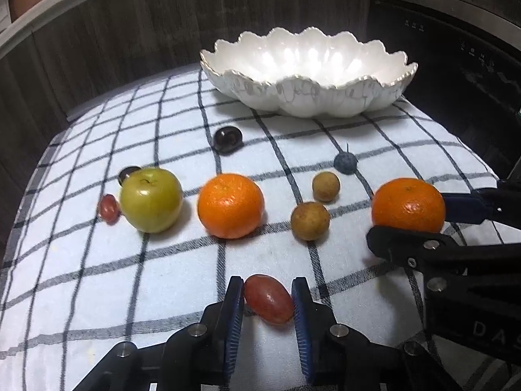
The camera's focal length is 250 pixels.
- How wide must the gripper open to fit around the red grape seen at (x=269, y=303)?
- approx. 2.0 centimetres
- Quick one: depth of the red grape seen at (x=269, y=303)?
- approx. 11.2 centimetres
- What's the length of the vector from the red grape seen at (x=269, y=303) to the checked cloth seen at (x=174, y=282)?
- approx. 7.4 centimetres
